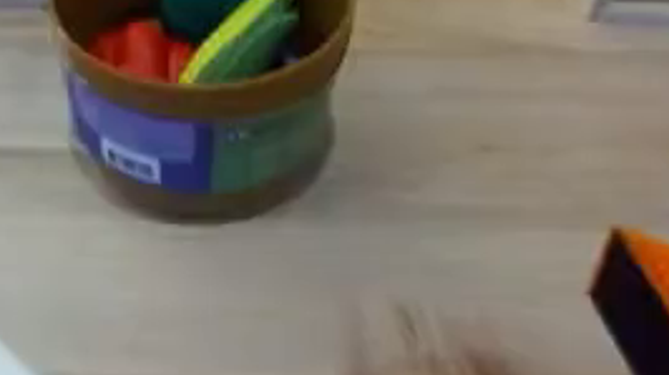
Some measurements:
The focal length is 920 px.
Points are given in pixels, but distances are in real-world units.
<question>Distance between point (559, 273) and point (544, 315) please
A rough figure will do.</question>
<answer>Somewhere around 0.03 m.</answer>
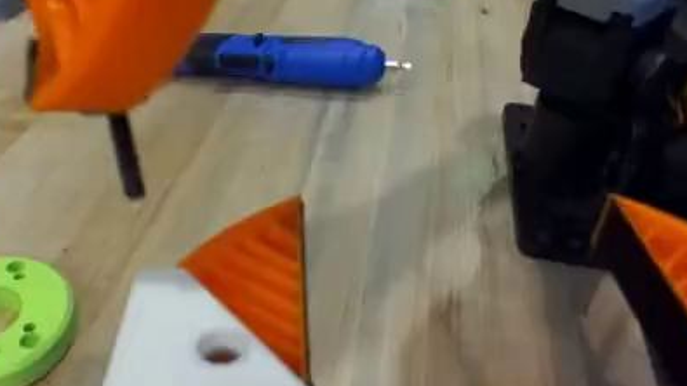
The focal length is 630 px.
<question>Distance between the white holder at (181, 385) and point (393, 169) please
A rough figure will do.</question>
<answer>Somewhere around 0.39 m.</answer>
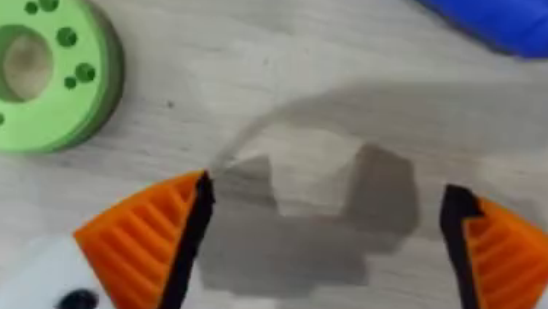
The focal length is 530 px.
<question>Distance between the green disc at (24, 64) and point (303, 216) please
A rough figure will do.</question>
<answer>Somewhere around 0.16 m.</answer>
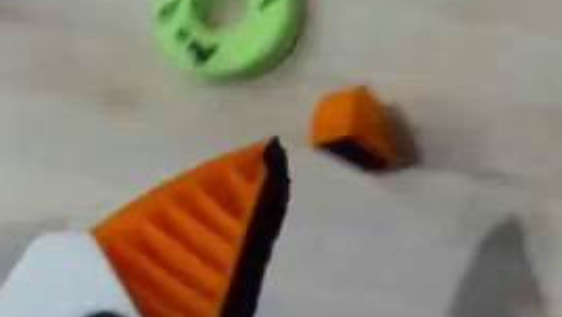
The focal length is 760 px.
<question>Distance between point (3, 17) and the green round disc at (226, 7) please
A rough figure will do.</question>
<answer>Somewhere around 0.16 m.</answer>
